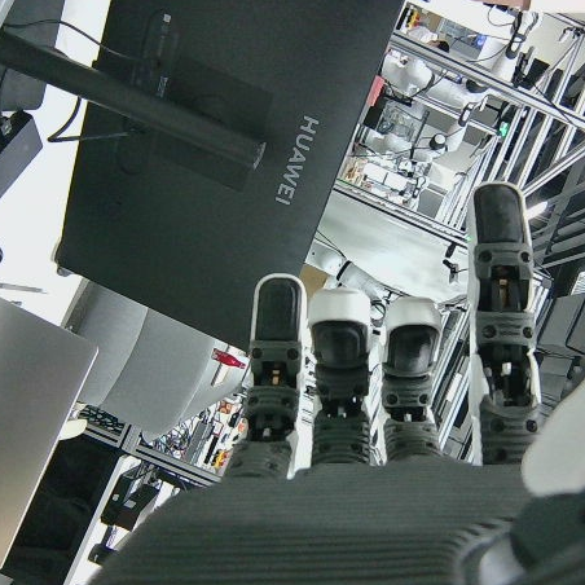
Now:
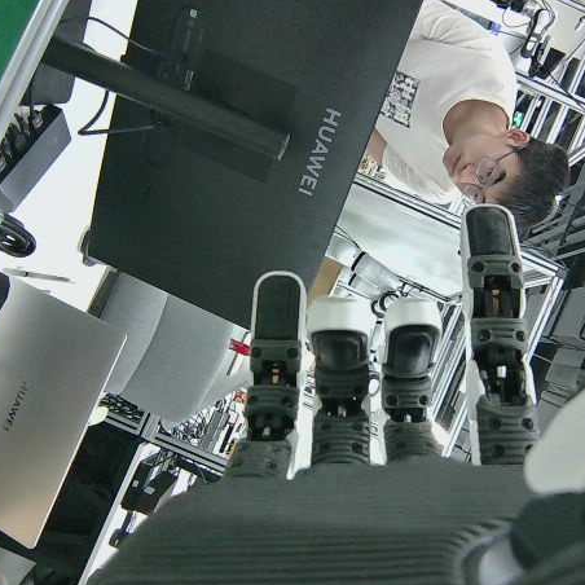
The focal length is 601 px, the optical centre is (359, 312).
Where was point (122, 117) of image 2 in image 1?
[94, 123]
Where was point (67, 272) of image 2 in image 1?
[40, 282]
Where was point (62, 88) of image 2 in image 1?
[33, 95]
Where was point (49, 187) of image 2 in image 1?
[20, 195]
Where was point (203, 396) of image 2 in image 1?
[186, 407]
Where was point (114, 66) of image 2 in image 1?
[83, 71]
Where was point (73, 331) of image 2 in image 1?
[44, 343]
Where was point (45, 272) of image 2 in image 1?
[15, 282]
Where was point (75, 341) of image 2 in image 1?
[45, 354]
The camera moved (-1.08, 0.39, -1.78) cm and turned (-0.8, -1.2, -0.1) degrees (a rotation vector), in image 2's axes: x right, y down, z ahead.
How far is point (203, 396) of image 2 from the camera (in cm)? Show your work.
Match in image 1: (186, 407)
Lens distortion: small
Corrected for the turn = (186, 407) rotated by (0.8, 1.2, 0.1) degrees = (200, 398)
Parallax in x = 200 - 203 = -3 px, too small to triangulate
Depth by eye ≈ 215.8 cm
